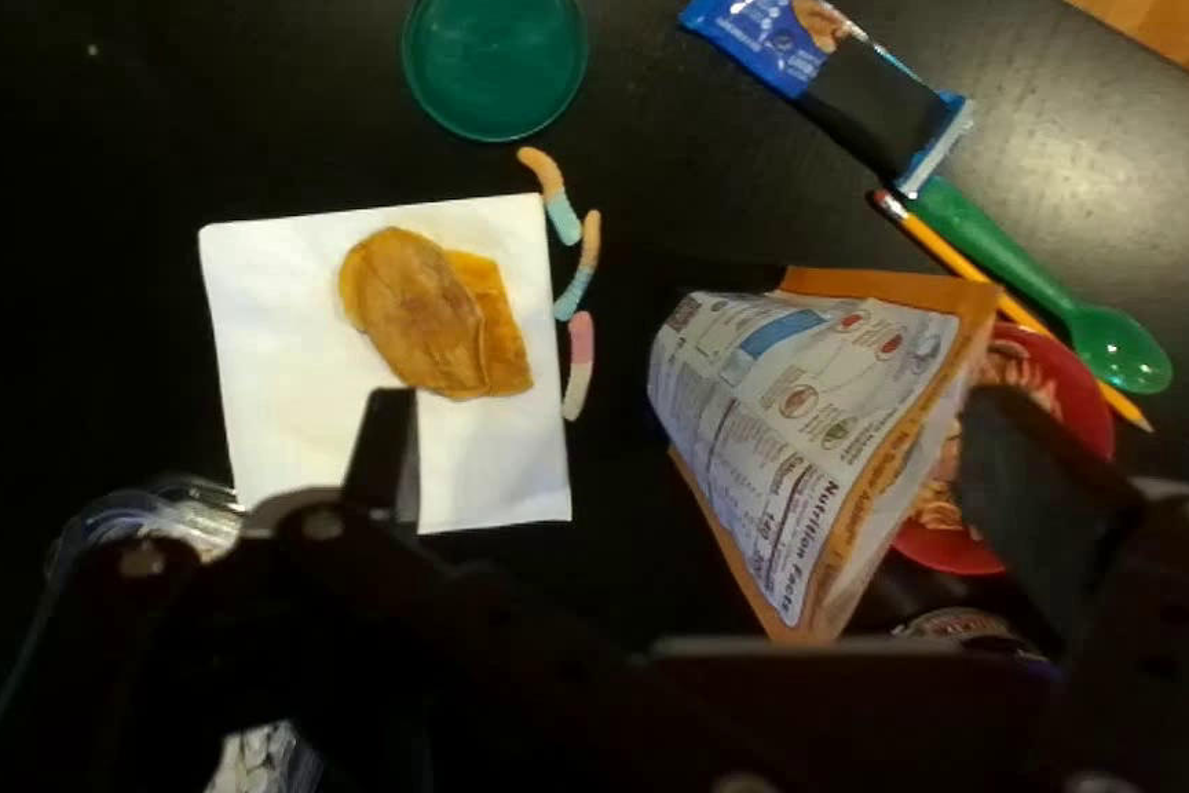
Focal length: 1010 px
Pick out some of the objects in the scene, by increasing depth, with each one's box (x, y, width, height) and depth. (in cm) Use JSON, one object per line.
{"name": "orange snack bag", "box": [648, 268, 350, 374], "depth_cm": 35.9}
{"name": "clear plastic bag", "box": [44, 474, 278, 319], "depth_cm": 48.0}
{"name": "green plastic spoon", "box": [908, 176, 266, 218], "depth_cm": 48.6}
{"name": "dried mango slice", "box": [339, 229, 150, 170], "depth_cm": 48.7}
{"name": "dried mango slice", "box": [446, 251, 87, 145], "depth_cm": 49.7}
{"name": "white paper napkin", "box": [198, 194, 373, 339], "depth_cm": 50.3}

